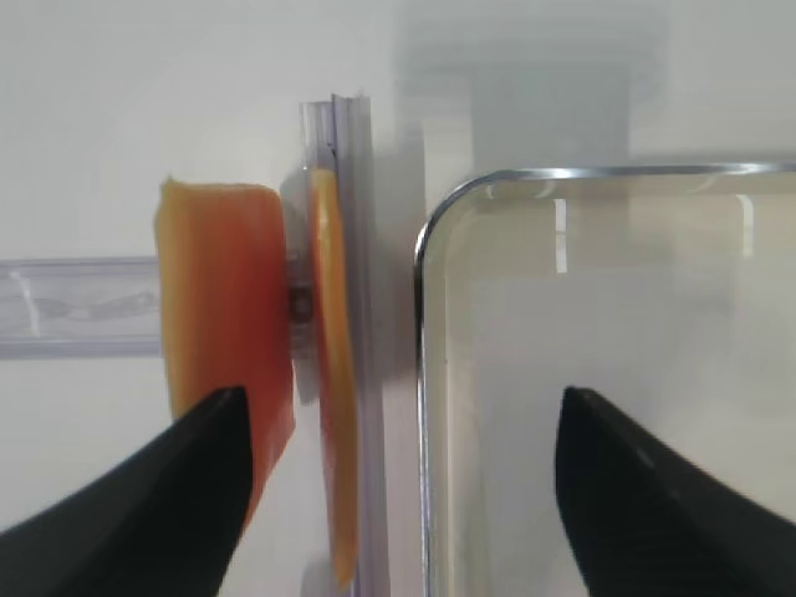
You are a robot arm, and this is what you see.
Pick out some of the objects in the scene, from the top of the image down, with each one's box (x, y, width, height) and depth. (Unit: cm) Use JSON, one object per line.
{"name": "clear plastic container", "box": [415, 164, 381, 433], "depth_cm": 21.1}
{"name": "orange sponge", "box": [155, 180, 140, 341], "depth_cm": 13.2}

